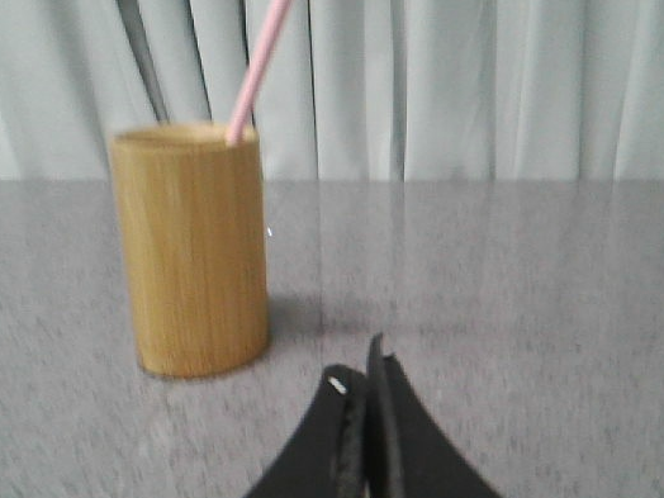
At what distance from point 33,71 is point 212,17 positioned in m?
0.228

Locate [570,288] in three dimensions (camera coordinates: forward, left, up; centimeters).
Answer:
(45.9, -17.7, -2.9)

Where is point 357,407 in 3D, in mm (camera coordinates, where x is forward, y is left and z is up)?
(95, -4, -24)

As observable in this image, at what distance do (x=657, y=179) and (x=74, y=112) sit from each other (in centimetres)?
70.9

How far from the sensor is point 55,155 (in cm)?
80.4

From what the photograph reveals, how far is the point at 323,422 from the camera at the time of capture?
3.56 inches

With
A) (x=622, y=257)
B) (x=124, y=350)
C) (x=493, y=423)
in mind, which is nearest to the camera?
(x=493, y=423)

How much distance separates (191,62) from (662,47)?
537 mm

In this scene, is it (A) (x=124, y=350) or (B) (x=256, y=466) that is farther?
(A) (x=124, y=350)

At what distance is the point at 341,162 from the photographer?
0.777 m

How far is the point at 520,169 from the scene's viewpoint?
29.49 inches

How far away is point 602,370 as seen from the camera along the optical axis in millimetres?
354

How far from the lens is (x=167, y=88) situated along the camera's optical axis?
2.479 feet

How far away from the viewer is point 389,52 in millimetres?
731

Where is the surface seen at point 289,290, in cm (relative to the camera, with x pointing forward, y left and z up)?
(47.3, 3.2, -3.2)

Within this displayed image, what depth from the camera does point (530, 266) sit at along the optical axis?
1.647 feet

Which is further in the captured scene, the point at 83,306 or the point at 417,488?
the point at 83,306

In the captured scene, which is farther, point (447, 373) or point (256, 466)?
point (447, 373)

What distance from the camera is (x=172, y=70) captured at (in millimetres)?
747

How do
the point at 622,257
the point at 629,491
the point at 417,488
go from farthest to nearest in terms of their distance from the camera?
the point at 622,257 → the point at 629,491 → the point at 417,488

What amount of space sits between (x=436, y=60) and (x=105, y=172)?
436 millimetres

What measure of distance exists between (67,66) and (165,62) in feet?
0.383

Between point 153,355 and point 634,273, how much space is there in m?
0.362
